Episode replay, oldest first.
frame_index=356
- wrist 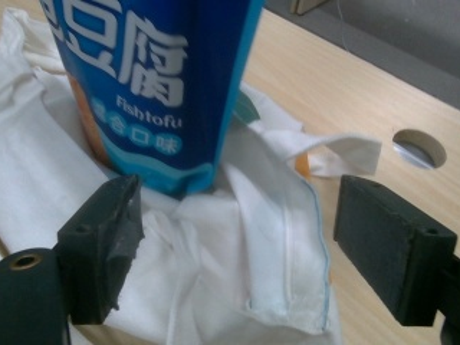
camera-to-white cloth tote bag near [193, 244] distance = 6.5 in
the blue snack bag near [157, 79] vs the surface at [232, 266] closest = The blue snack bag near [157, 79]
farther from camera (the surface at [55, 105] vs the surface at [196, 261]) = The surface at [55, 105]
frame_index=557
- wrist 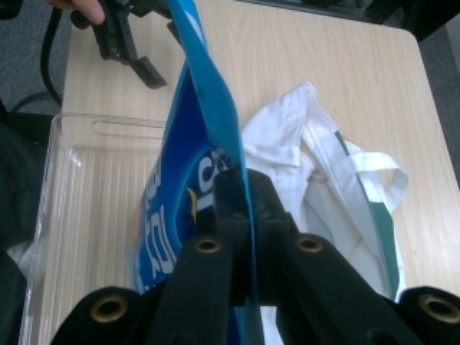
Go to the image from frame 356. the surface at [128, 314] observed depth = 6.0 in
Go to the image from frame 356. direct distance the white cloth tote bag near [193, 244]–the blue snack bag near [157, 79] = 3.3 in
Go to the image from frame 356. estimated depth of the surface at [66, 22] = 5.8 in
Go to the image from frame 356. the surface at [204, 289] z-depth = 6.1 in
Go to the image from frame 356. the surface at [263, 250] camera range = 7.5 in
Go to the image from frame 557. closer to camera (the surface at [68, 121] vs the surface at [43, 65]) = The surface at [68, 121]
